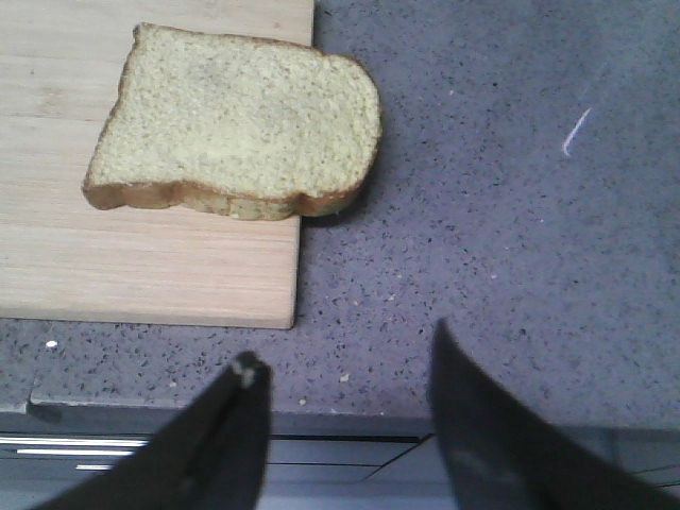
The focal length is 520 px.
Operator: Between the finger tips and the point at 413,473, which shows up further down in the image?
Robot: the point at 413,473
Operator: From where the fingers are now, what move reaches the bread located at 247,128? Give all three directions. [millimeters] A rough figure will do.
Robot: 52mm left / 31mm up / 181mm forward
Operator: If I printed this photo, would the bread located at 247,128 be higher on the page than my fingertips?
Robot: yes
